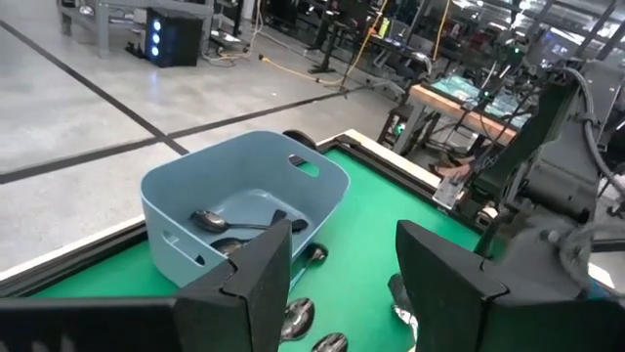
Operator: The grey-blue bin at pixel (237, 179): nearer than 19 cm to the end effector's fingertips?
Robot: Nope
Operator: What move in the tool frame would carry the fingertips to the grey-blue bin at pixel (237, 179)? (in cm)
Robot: The TCP reaches the grey-blue bin at pixel (237, 179) after a tool-frame translation of 14.3 cm to the left, 12.7 cm down and 40.3 cm forward.
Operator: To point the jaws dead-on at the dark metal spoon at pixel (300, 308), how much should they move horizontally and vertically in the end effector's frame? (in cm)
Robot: It needs 3.0 cm to the left and 22.6 cm down.
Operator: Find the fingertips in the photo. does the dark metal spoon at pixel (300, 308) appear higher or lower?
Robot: The dark metal spoon at pixel (300, 308) is lower in the photo.
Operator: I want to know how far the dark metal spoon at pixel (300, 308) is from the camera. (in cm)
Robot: Maybe 38.8 cm.
